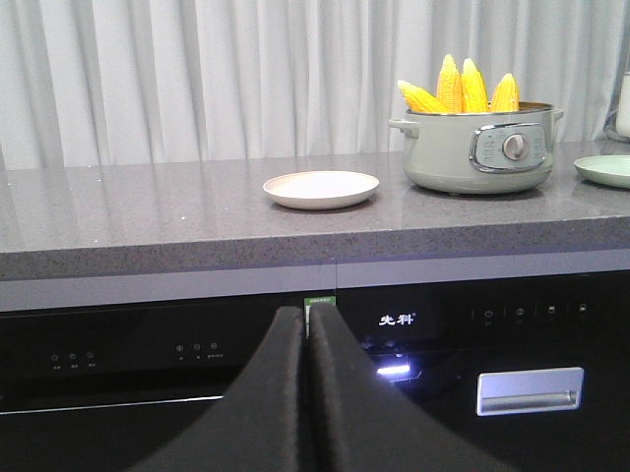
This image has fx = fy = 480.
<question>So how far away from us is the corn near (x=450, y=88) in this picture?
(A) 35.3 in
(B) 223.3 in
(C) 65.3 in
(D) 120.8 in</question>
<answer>A</answer>
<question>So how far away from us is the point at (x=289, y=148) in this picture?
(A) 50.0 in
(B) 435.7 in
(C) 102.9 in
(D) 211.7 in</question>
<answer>A</answer>
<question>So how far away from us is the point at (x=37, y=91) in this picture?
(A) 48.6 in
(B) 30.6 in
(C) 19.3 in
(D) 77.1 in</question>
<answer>A</answer>
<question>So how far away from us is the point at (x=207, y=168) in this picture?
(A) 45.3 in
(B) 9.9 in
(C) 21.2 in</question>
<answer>A</answer>
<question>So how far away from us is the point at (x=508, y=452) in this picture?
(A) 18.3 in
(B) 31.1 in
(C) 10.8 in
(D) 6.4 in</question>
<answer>B</answer>
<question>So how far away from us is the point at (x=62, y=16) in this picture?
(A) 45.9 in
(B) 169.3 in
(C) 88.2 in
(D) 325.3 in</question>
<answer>A</answer>
